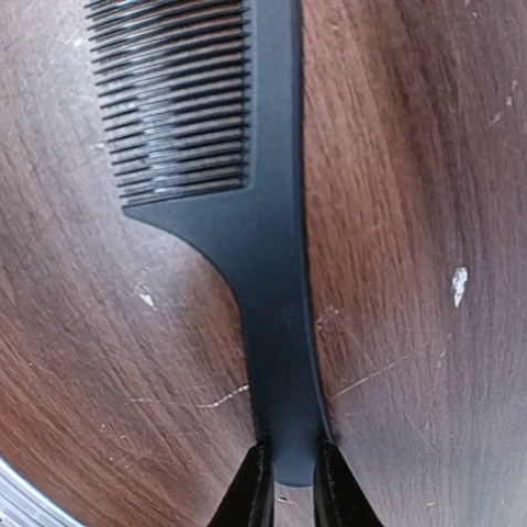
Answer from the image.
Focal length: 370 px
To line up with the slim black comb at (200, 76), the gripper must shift left.
